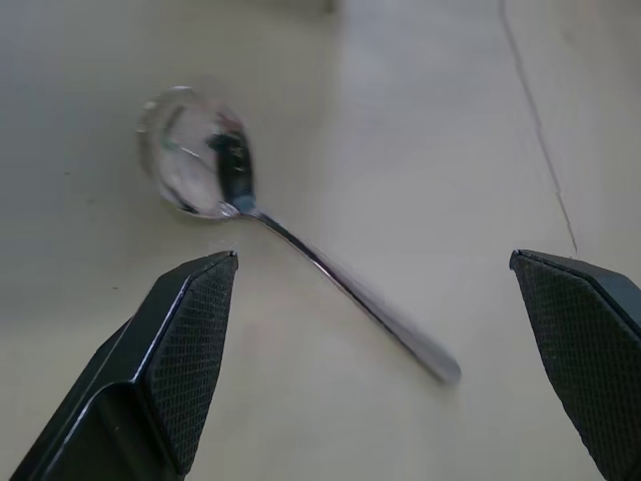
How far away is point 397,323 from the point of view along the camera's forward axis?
0.180 m

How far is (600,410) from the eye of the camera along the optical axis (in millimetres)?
68

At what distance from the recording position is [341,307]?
0.548 ft

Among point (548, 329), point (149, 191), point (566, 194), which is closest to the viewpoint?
point (548, 329)

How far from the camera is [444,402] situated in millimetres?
179

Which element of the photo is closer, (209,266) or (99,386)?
(99,386)

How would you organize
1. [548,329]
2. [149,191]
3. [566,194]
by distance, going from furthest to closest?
1. [566,194]
2. [149,191]
3. [548,329]

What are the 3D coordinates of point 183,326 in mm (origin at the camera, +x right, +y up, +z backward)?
(-23, -15, -69)

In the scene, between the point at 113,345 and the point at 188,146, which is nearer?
the point at 113,345

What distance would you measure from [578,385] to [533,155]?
253 mm

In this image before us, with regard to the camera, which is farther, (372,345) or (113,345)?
(372,345)

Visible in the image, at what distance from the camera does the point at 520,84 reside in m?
0.299

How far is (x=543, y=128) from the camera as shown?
0.984 feet

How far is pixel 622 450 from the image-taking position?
65 mm

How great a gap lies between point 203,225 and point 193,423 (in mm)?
89

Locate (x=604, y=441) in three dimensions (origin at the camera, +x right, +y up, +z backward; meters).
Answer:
(0.050, -0.035, -0.068)

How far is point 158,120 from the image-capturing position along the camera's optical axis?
0.151 m

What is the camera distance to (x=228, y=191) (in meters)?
0.158

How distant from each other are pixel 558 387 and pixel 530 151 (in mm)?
246

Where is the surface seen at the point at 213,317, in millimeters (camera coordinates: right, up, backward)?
(-22, -17, -86)

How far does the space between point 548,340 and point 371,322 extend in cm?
9.2

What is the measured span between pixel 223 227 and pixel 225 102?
0.179 ft
